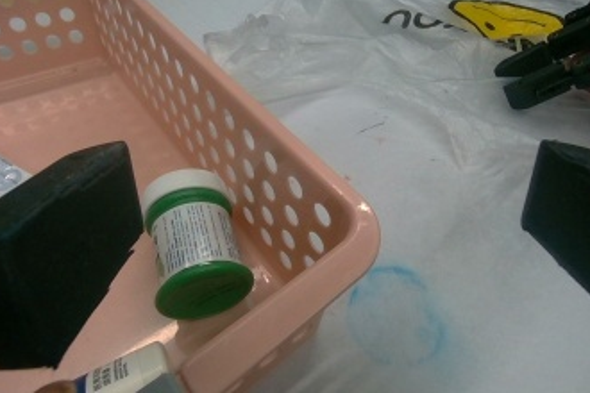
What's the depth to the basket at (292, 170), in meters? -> Estimated at 0.135 meters.
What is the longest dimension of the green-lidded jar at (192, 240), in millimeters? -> About 66 millimeters.
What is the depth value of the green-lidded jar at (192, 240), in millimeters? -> Estimated at 155 millimeters.
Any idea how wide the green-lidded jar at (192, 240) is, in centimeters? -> 3.2 centimeters or so.
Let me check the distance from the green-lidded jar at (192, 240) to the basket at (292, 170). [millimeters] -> Just about 53 millimeters.
